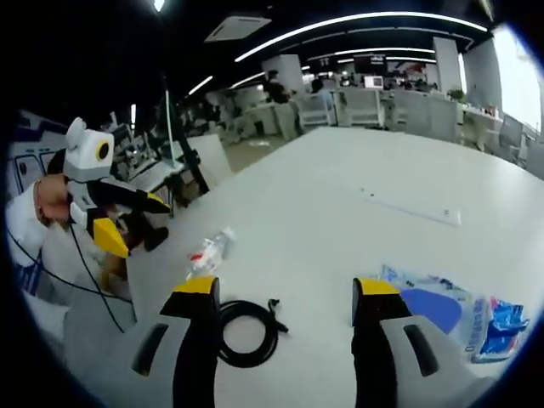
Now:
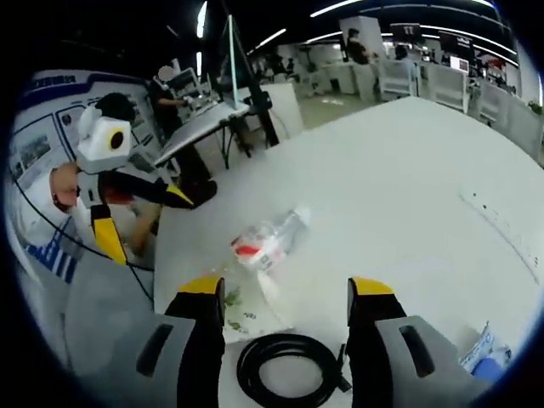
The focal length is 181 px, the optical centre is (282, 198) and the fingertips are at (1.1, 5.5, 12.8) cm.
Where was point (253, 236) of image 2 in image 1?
[199, 248]
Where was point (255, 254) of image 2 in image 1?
[201, 258]
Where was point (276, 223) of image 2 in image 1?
[212, 239]
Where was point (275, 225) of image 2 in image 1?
[212, 240]
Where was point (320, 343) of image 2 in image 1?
[255, 304]
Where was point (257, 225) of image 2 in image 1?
[201, 242]
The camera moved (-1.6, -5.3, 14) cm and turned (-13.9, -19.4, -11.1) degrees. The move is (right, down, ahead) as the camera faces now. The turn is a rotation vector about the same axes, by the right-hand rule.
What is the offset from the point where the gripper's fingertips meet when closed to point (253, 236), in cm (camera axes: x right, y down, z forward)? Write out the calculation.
In image 1: (199, 248)
Lens distortion: too large to triangulate
Estimated depth ≈ 21.4 cm
Right of the camera ≈ -3.5 cm
Down from the camera ≈ 4.7 cm
Offset = (right, down, depth) − fingertips = (-3.5, 4.7, 21.4) − (1.1, 5.5, 12.8) = (-4.6, -0.8, 8.6) cm
Between the fingers? no
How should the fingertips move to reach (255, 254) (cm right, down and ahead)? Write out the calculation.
In image 1: (201, 258)
Lens distortion: too large to triangulate
Estimated depth ≈ 20.1 cm
Right of the camera ≈ -3.1 cm
Down from the camera ≈ 6.6 cm
Offset = (right, down, depth) − fingertips = (-3.1, 6.6, 20.1) − (1.1, 5.5, 12.8) = (-4.2, 1.1, 7.3) cm
Between the fingers? no
